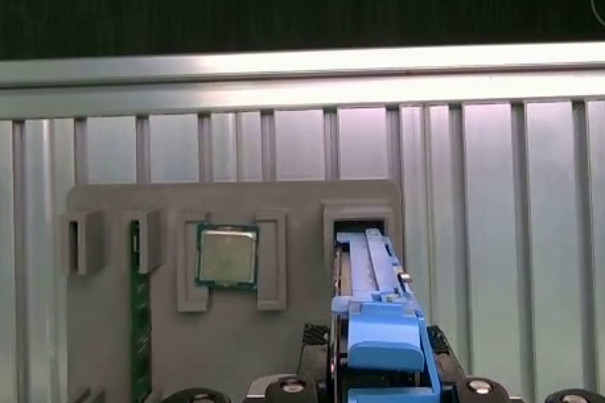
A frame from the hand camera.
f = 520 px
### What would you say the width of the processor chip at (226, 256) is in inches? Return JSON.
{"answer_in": 1.4}

